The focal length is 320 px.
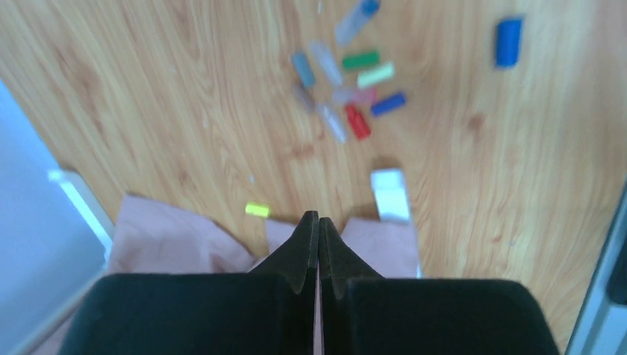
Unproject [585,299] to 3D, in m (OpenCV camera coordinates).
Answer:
(0.284, 0.127, 0.336)

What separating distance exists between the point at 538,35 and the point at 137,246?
0.574 meters

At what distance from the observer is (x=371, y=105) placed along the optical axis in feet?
0.953

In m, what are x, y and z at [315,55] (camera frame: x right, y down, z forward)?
(-0.003, -0.111, 0.282)

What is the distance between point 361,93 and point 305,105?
54 mm

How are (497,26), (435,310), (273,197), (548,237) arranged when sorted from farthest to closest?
(273,197)
(548,237)
(497,26)
(435,310)

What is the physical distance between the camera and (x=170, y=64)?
33.5cm

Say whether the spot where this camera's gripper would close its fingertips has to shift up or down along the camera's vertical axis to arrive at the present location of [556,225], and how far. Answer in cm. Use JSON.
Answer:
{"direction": "down", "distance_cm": 2.3}

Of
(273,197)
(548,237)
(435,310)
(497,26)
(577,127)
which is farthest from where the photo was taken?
(273,197)

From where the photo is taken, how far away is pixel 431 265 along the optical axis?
372 mm

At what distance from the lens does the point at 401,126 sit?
0.294 m

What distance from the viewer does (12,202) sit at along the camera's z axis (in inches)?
18.37

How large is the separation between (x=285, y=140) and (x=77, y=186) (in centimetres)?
37.5

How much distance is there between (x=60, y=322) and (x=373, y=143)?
1.734 ft

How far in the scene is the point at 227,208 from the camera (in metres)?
0.428

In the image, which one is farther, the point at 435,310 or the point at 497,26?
the point at 497,26

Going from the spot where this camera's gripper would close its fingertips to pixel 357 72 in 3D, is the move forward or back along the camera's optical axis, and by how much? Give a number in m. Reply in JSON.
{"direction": "forward", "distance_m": 0.129}

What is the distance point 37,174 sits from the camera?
49.3cm

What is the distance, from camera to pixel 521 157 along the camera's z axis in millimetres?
274

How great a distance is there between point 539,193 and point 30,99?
62.7cm

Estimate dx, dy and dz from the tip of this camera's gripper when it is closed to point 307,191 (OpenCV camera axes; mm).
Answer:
(-13, -7, 220)

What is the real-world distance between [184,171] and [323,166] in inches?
7.64

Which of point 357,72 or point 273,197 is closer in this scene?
point 357,72

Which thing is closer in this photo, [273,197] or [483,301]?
[483,301]

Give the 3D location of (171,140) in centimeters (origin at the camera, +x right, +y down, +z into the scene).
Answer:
(-18.2, -4.9, 39.4)

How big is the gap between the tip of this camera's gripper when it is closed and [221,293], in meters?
0.117

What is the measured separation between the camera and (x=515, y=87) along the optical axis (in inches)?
9.74
